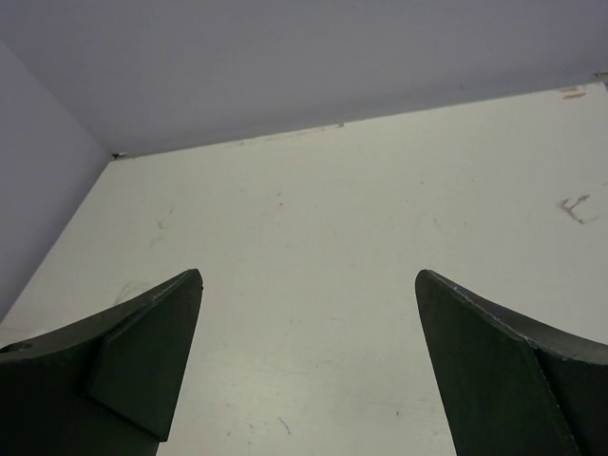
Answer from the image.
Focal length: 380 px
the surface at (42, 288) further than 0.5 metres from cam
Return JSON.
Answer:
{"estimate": true}
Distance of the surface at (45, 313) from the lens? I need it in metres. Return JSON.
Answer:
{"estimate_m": 0.713}
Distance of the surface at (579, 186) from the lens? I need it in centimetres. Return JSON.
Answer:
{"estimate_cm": 50.4}
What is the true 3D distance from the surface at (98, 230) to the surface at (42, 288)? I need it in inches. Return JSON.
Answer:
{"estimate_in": 6.2}
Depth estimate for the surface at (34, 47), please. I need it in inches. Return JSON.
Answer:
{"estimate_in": 31.3}
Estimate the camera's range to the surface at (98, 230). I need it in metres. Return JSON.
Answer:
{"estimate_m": 0.823}
